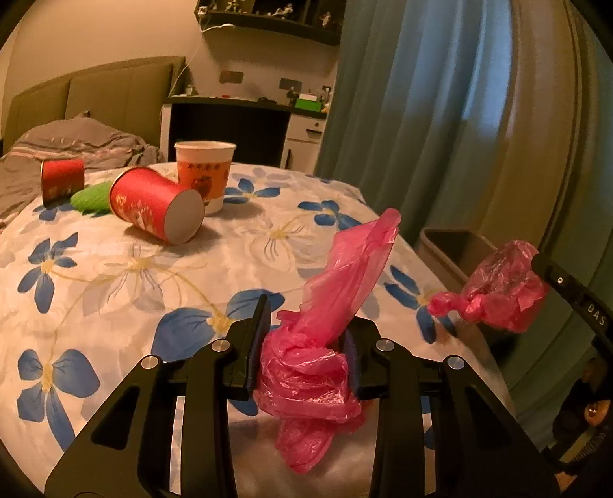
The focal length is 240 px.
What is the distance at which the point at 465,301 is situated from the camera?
16.9 cm

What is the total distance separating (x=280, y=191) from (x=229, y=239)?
0.568ft

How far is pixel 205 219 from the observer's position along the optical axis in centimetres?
25.2

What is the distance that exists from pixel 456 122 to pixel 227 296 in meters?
0.802

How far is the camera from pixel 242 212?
0.938 feet

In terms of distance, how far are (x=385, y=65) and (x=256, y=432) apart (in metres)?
1.132

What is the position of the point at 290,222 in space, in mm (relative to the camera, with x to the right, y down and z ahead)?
(-20, -32, 286)

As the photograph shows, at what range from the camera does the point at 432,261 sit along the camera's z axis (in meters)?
0.343

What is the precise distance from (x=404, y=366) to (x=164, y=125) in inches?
55.31

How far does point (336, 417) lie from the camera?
6.6 cm

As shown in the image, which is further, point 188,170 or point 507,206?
point 507,206

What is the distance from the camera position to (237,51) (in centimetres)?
125.0

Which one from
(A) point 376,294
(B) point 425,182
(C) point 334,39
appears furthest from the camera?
(C) point 334,39

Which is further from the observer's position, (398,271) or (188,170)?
(398,271)

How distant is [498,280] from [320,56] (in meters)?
1.994

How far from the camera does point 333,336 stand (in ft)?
0.277

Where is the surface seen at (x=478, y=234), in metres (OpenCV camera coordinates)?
(0.396, -0.031, 0.449)

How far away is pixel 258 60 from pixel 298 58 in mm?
311

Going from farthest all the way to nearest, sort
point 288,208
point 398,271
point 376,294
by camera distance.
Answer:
point 288,208 > point 398,271 > point 376,294

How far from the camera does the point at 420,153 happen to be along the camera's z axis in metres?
0.680

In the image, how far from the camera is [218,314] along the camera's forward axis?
0.155m

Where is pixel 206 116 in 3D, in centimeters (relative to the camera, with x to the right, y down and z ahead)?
(-62.4, -82.4, 124.4)

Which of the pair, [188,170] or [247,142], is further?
[247,142]
